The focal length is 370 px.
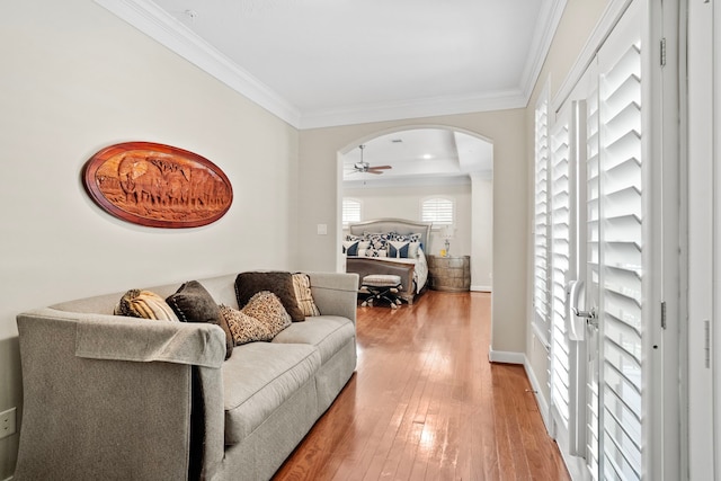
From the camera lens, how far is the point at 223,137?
3.03 m

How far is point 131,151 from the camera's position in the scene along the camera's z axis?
217 cm

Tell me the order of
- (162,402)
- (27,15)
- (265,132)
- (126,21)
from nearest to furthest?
(162,402)
(27,15)
(126,21)
(265,132)

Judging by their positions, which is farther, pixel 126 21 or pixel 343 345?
pixel 343 345

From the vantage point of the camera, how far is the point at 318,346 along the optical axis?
2373mm

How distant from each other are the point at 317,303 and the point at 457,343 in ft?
5.94

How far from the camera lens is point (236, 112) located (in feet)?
10.5

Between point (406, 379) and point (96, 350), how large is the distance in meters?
2.23

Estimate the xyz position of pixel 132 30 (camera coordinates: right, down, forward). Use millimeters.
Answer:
(-1364, -1253, 2219)

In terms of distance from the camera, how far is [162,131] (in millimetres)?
2426

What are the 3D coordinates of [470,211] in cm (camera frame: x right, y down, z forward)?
(239, -64, 807)

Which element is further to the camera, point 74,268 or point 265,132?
point 265,132

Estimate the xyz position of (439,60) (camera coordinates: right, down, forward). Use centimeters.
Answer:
(62, -142, 291)

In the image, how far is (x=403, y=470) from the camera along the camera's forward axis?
185 centimetres

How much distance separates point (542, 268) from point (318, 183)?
2458 millimetres

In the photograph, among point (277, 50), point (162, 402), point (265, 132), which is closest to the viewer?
point (162, 402)

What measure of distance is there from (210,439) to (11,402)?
104cm

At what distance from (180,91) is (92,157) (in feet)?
2.87

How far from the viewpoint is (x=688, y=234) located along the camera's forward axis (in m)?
0.87

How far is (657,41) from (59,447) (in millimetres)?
2446

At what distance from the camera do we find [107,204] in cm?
204

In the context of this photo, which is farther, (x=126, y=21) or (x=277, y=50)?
(x=277, y=50)

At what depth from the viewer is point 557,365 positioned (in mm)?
2006
